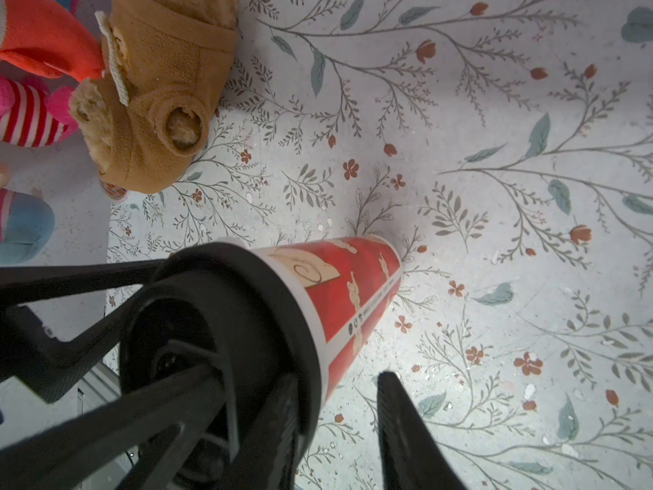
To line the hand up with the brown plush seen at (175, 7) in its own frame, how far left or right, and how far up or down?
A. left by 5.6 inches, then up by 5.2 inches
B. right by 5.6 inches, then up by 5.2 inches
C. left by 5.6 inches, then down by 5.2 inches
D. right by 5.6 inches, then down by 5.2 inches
A
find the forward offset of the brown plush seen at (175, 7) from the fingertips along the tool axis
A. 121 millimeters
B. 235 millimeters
B
